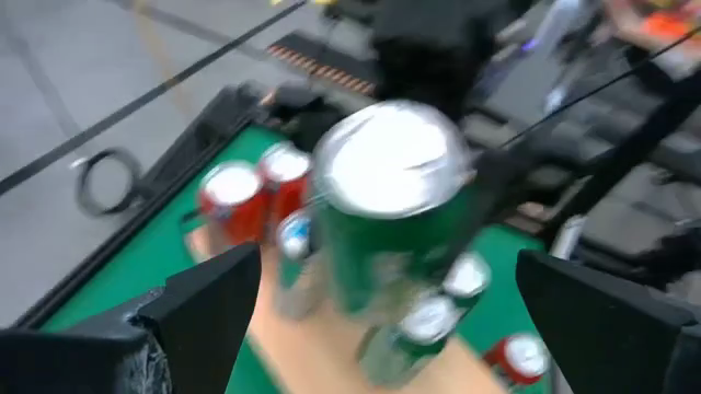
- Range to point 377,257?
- 0.14m
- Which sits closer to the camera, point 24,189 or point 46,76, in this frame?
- Point 24,189
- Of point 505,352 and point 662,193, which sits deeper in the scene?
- Point 662,193
